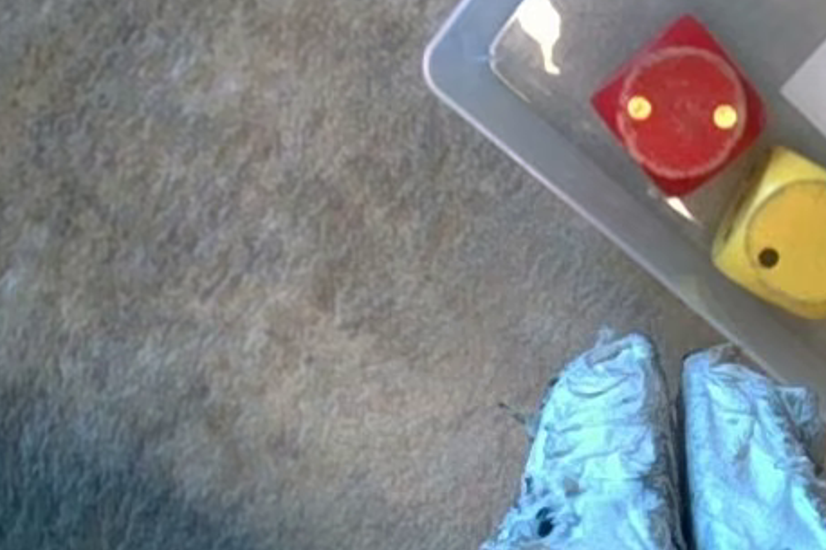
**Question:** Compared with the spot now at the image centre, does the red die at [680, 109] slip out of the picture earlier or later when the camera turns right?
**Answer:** later

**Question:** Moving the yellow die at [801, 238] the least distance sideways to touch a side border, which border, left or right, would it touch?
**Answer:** right

